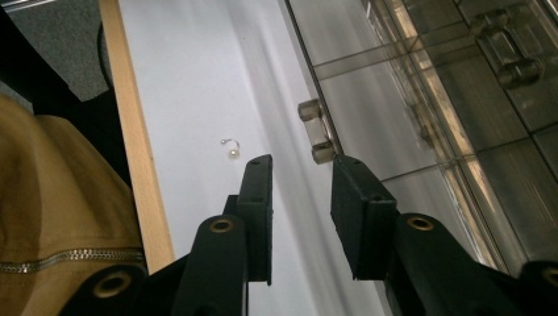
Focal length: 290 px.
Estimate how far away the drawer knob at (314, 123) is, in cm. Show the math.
True size ~ 3.5 cm
Edge pixels: (307, 100), (326, 162)
Size in the image = sqrt((326 - 307)**2 + (162 - 100)**2) = 65 px
Distance = focal length * true size / size in the image = 290 * 3.5 / 65 = 15.6 cm
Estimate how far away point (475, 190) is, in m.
0.18
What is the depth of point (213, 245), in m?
0.06
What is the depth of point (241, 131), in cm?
20.3
